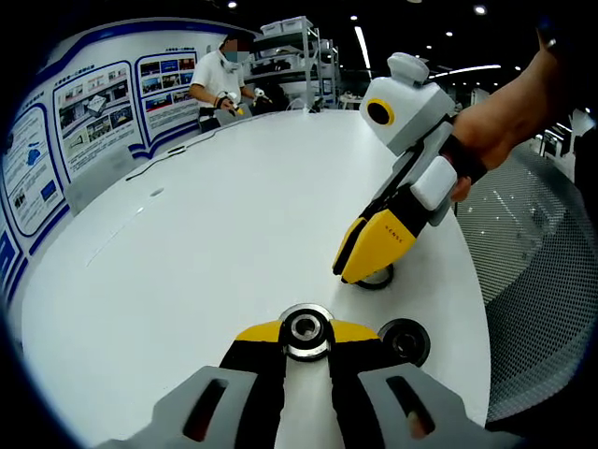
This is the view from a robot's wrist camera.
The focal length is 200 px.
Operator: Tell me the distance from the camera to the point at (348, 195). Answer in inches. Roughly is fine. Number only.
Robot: 11
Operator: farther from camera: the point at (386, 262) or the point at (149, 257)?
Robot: point at (149, 257)
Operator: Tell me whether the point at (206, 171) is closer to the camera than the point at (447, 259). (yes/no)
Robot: No.
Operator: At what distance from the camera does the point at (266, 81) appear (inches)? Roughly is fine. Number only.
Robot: 84
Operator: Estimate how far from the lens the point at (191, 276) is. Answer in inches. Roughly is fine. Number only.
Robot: 7
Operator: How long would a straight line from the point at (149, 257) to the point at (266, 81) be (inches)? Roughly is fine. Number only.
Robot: 111
